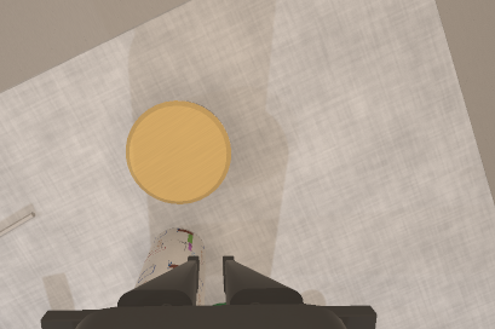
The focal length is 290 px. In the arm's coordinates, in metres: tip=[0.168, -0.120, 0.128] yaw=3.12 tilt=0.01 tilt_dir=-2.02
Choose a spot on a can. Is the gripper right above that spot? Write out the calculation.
Can: pixel (178, 151)
Spot straight below the gripper: (210, 200)
Offset right in the image: about -0.025 m
Offset up in the image: about 0.052 m
Image right, in the arm's axes = (cos(yaw), sin(yaw)) = (cos(3.12), sin(3.12)) = (-1.000, 0.022)
Image up, in the arm's axes = (-sin(yaw), cos(yaw)) = (-0.022, -1.000)
Move = offset right * image right + offset up * image up = -0.025 * (-1.000, 0.022) + 0.052 * (-0.022, -1.000) = (0.024, -0.053) m
Target = tip + move = (0.168, -0.120) + (0.024, -0.053) = (0.192, -0.173) m
Length of the move = sqrt(0.024^2 + (-0.053)^2) = 0.058 m
Lined up (within 0.02 m)? 0.058 >= 0.02, so no
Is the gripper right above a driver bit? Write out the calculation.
Driver bit: pixel (5, 230)
Spot straight below the gripper: (210, 200)
Offset right in the image: about -0.189 m
Offset up in the image: about -0.026 m
Image right, in the arm's axes = (cos(yaw), sin(yaw)) = (cos(3.12), sin(3.12)) = (-1.000, 0.022)
Image up, in the arm's axes = (-sin(yaw), cos(yaw)) = (-0.022, -1.000)
Move = offset right * image right + offset up * image up = -0.189 * (-1.000, 0.022) + (-0.026) * (-0.022, -1.000) = (0.190, 0.022) m
Target = tip + move = (0.168, -0.120) + (0.190, 0.022) = (0.358, -0.098) m
Length of the move = sqrt(0.190^2 + 0.022^2) = 0.191 m
Lined up (within 0.02 m)? 0.191 >= 0.02, so no
